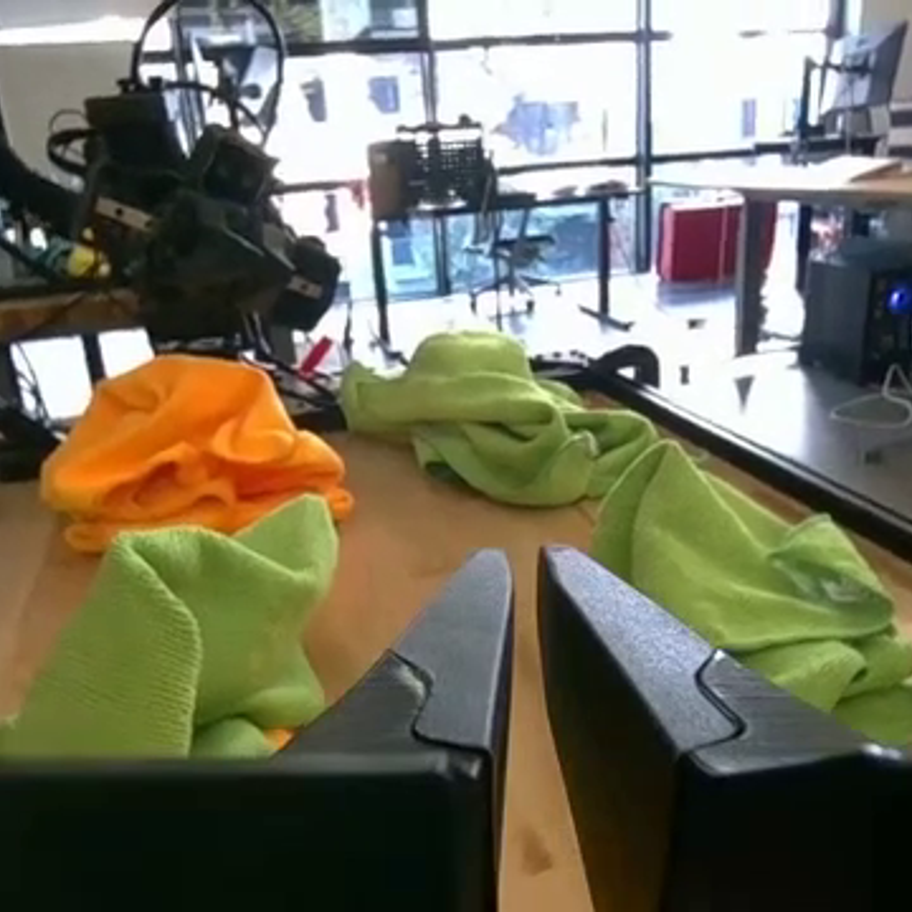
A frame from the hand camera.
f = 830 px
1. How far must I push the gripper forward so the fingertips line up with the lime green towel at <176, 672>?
Still 107mm.
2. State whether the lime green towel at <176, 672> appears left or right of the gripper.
Left, no doubt.
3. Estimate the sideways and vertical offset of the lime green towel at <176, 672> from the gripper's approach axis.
It's 95mm left and 90mm down.
